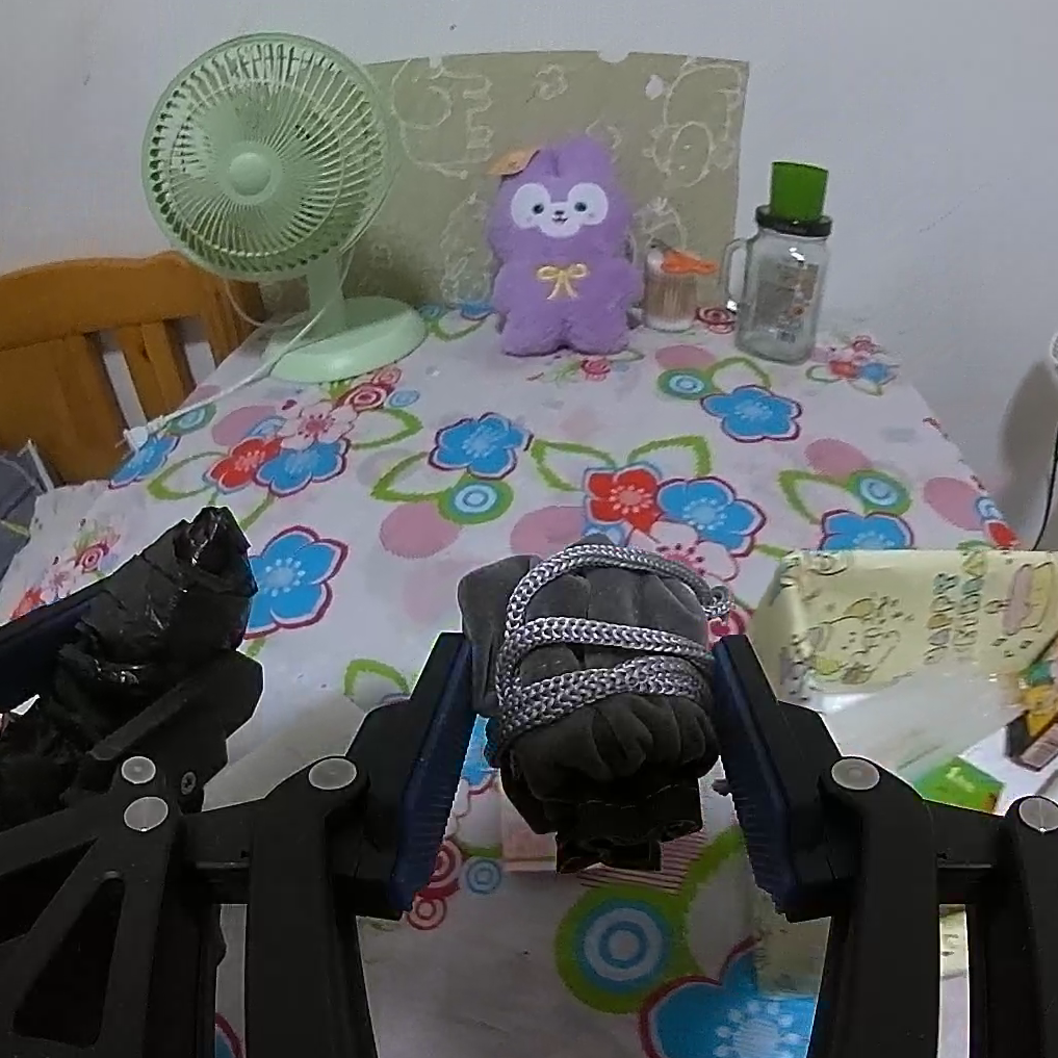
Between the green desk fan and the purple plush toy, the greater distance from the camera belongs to the purple plush toy.
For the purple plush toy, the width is 12.6 cm.
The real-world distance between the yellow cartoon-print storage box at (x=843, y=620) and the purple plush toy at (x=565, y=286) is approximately 41.0 cm.
